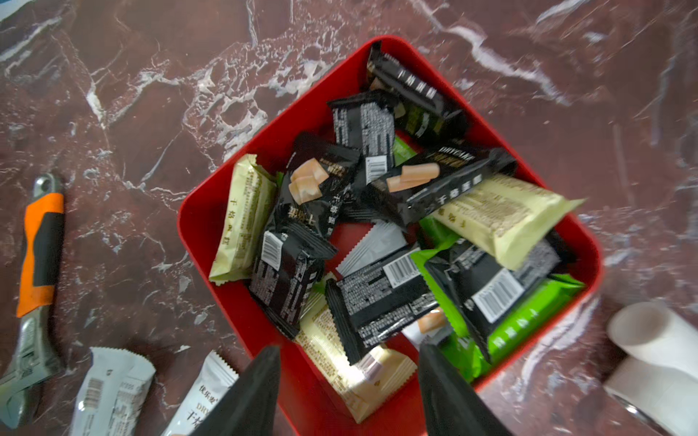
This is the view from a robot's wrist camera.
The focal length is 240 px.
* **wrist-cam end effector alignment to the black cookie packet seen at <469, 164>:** Right: 7 cm, then up: 5 cm.
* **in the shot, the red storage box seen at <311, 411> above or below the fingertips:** Below.
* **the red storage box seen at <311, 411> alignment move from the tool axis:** Left: 2 cm, then down: 8 cm.
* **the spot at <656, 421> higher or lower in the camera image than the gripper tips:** Lower.
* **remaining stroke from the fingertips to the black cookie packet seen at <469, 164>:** 7 cm.
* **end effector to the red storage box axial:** 2 cm.
